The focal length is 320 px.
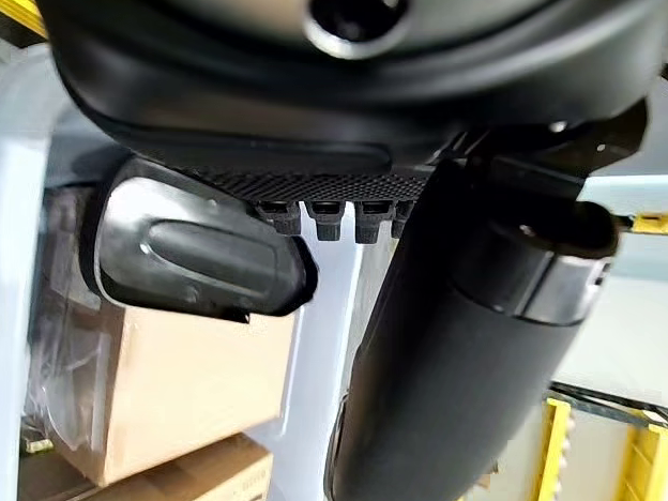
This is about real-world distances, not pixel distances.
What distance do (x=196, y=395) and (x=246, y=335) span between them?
3.34 inches

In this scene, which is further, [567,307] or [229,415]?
[229,415]

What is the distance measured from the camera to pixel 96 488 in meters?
0.336

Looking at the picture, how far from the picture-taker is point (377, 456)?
0.312 feet

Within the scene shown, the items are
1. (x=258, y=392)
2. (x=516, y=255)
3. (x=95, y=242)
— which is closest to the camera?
(x=516, y=255)

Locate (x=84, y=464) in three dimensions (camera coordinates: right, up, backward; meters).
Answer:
(-0.262, -0.225, -0.344)

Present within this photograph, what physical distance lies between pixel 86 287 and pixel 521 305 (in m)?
0.415

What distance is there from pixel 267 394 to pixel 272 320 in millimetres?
112

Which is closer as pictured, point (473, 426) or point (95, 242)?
point (473, 426)

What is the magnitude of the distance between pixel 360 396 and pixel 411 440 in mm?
18

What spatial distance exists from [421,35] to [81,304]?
1.413 feet

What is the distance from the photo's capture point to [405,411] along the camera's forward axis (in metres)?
0.084

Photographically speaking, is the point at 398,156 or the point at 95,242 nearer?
the point at 398,156

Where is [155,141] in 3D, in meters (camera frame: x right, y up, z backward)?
(-0.034, 0.020, -0.064)

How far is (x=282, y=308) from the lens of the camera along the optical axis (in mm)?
466

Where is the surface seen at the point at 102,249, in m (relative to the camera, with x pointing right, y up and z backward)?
(-0.228, 0.000, -0.333)

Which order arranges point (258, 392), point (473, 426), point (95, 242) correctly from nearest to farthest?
point (473, 426), point (95, 242), point (258, 392)

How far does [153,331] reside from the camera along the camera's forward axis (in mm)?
310

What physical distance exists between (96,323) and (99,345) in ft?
0.073

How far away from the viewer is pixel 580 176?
58 mm

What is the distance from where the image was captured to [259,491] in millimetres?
451

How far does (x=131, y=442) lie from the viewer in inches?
12.49

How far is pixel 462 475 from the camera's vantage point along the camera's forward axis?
8.9 centimetres
